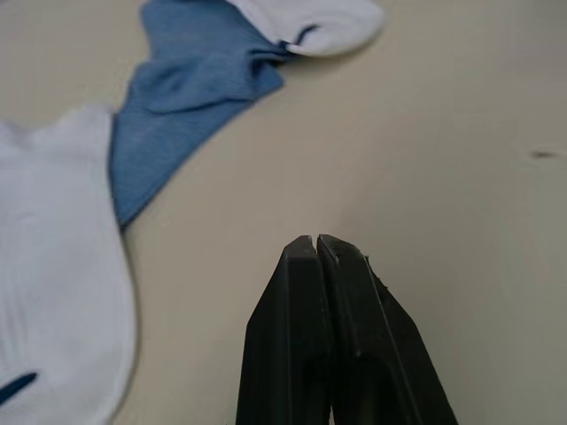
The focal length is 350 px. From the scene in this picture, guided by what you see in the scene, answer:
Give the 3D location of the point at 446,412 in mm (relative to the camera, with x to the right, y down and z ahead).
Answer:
(25, 31, 53)

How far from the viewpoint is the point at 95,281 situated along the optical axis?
17.0cm

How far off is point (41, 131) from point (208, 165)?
0.16 meters

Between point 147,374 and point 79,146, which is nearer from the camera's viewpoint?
point 147,374

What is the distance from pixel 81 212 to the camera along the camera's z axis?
190mm

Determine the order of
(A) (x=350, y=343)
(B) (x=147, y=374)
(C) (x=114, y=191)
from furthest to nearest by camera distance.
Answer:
(C) (x=114, y=191) > (B) (x=147, y=374) > (A) (x=350, y=343)

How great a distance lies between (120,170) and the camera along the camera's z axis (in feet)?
0.69

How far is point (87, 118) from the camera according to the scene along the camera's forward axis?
259mm

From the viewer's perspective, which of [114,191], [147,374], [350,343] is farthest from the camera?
[114,191]

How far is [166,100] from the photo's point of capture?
0.23 meters

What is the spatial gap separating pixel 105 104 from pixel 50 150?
6.1 cm

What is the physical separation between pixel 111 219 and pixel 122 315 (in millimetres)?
56

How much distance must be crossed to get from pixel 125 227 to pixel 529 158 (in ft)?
0.64

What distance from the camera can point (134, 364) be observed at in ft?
0.46

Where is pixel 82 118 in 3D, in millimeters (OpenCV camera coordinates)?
(-151, -70, 260)

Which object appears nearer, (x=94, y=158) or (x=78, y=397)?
(x=78, y=397)

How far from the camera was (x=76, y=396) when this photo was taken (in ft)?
0.46

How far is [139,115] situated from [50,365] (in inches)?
6.16

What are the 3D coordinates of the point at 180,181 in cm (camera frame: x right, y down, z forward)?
(-5.9, -1.7, 19.8)

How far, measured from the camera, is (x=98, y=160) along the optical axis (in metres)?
0.22

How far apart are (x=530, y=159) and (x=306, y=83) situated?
12.8 centimetres

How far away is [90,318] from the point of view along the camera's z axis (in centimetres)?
15.9
